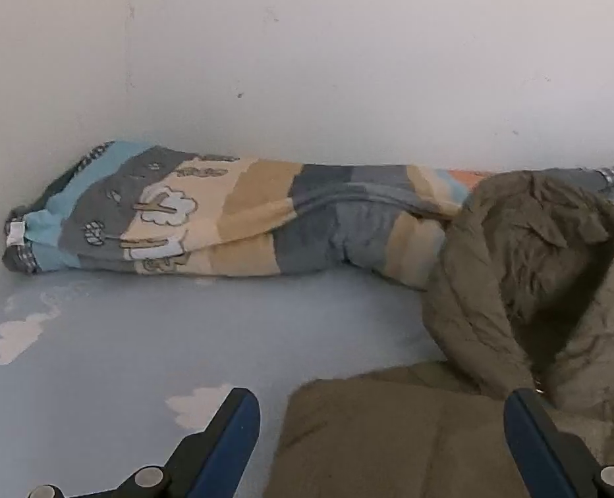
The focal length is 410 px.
At what distance from the camera does the spot at x=148, y=135 appear?
A. 73.2 cm
B. 46.2 cm
C. 116.0 cm
D. 29.2 cm
C
I'm trying to tell which is farther from the camera, the spot at x=369, y=235 or the spot at x=546, y=235.
A. the spot at x=369, y=235
B. the spot at x=546, y=235
A
Is distance camera to the spot at x=249, y=490 smaller than 80 cm?
A. No
B. Yes
B
Can you tell how far the spot at x=494, y=49 is from the camera?
A. 85.9 cm
B. 43.2 cm
C. 60.9 cm
A
Range to the spot at x=547, y=35?
A. 159.9 cm
B. 637.1 cm
C. 319.1 cm
D. 80.1 cm
D
How far is the spot at x=140, y=360 from where the picture was taken?
A. 79.4 cm
B. 49.4 cm
B
